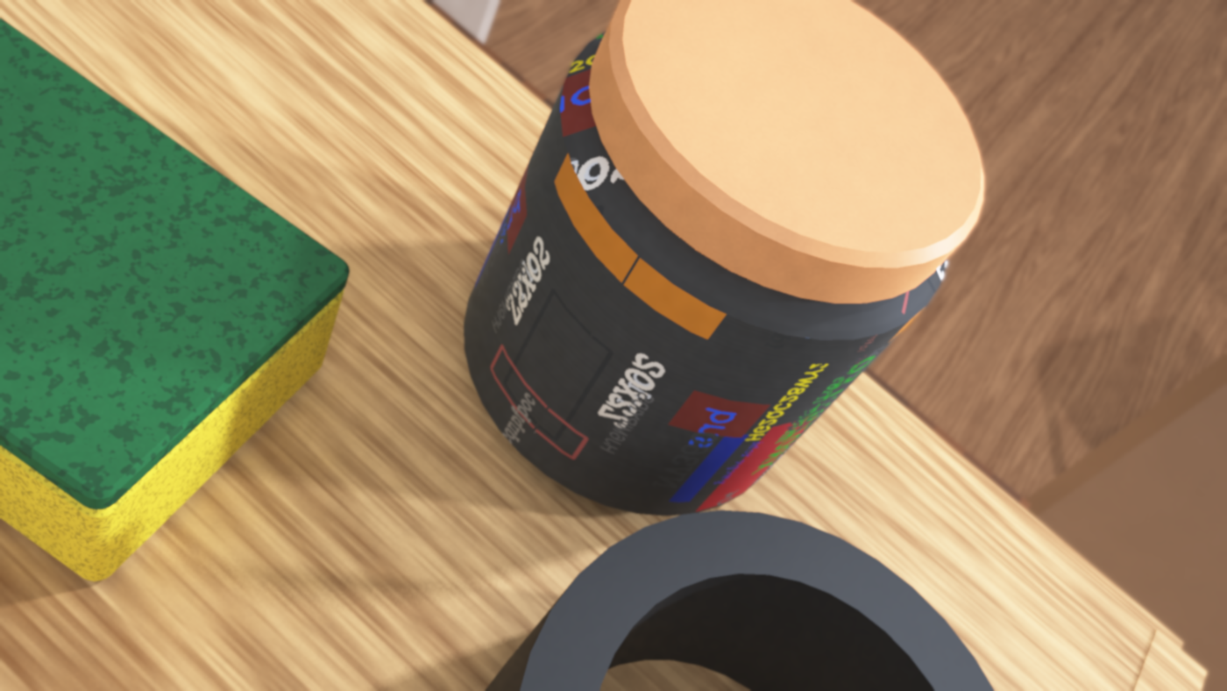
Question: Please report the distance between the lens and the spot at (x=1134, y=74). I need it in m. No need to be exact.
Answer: Its depth is about 3.32 metres.

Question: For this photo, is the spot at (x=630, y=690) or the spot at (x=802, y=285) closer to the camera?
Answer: The spot at (x=802, y=285) is nearer.

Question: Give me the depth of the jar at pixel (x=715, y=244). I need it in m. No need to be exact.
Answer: Estimated at 0.20 metres.

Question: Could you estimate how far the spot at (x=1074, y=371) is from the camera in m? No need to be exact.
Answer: Its depth is about 2.45 metres.

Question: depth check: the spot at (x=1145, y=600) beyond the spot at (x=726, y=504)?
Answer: yes

